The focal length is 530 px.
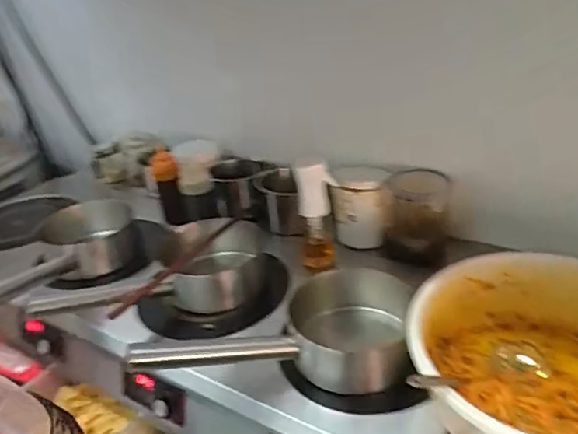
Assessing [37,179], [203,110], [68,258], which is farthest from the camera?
[37,179]

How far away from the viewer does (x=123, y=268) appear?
1136 mm

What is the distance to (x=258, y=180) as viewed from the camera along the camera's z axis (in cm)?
123.2

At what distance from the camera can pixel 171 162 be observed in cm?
119.1

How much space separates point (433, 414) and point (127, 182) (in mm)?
1102

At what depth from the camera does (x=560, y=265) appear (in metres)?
0.785

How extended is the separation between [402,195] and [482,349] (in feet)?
1.087

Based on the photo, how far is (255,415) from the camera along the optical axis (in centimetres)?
76.3

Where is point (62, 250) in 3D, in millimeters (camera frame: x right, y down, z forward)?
(-459, 69, 1090)

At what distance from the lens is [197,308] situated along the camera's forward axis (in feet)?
3.110

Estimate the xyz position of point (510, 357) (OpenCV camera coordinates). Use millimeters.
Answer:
(317, 201, 738)

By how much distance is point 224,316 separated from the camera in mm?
958

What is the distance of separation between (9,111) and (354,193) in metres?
1.384

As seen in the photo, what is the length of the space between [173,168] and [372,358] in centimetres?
67.3

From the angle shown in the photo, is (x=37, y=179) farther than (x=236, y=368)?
Yes

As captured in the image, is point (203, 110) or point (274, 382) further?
point (203, 110)

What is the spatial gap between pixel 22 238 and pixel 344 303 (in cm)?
79.5

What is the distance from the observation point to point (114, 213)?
4.086 ft

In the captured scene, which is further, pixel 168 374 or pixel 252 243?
pixel 252 243

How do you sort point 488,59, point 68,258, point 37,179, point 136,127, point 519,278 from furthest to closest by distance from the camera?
point 37,179 > point 136,127 > point 68,258 > point 519,278 > point 488,59

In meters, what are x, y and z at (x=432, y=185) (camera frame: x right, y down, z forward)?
(0.278, -0.061, 1.004)

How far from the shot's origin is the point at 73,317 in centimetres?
102.3

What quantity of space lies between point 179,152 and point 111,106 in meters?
0.246
